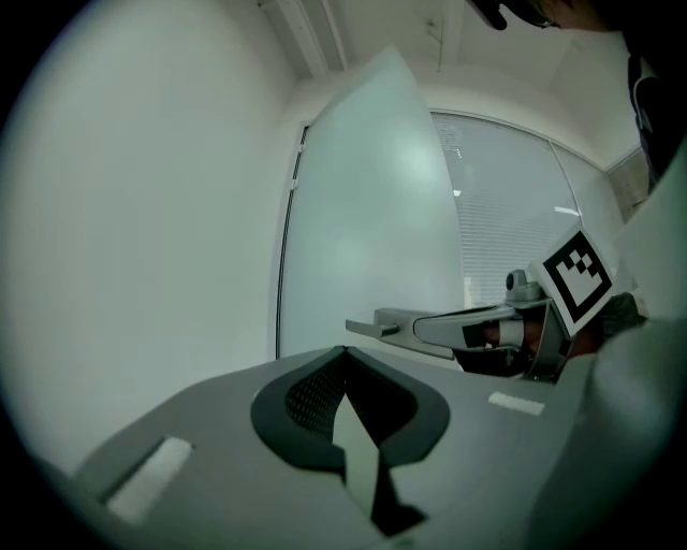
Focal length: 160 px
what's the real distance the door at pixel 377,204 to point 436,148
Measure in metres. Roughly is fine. 0.51 m
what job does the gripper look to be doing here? It's not clear from this frame, but the gripper may be about to open or close something by its handle.
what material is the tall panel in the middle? It looks like frosted glass.
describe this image A fisheye wrist-camera view shows black gripper fingers in front, a frosted panel and white wall behind, and a grey handle-like device with a black-and-white square marker on the right.
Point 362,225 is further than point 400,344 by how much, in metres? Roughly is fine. 0.54 m
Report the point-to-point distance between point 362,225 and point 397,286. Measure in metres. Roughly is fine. 0.35 m
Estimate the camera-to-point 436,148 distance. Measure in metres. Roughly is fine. 0.72 m
